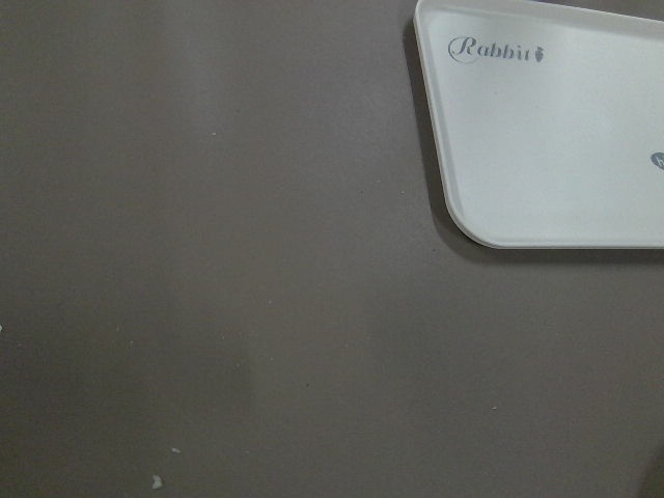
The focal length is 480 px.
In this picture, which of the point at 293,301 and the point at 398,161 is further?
the point at 398,161

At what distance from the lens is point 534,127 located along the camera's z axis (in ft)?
1.21

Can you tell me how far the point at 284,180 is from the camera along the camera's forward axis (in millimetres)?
306

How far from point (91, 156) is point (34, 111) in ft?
0.15

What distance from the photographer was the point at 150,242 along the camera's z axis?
273 mm

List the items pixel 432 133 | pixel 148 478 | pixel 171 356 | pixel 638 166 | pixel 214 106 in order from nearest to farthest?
pixel 148 478
pixel 171 356
pixel 214 106
pixel 432 133
pixel 638 166

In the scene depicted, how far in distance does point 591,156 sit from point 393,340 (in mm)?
224

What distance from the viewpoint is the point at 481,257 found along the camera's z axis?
0.32m

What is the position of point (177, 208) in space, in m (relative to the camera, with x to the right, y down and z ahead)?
(-0.091, -0.026, 0.283)

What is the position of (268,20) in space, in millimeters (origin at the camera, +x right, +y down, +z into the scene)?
(-47, -169, 352)

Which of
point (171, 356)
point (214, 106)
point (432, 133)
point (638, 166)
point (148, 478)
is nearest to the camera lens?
point (148, 478)

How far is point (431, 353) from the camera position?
284mm

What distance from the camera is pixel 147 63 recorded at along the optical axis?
316 mm

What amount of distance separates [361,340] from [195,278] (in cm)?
10.1

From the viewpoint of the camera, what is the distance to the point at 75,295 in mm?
253

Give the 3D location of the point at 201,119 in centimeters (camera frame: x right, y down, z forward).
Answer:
(-8.4, -8.4, 30.9)

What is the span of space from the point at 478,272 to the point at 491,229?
0.03 metres

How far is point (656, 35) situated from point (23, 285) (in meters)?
0.55

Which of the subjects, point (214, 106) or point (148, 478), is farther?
point (214, 106)

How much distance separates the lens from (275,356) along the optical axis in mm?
264

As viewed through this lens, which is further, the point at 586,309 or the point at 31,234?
the point at 586,309

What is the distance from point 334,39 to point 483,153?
13.8cm

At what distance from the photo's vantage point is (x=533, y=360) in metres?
0.30
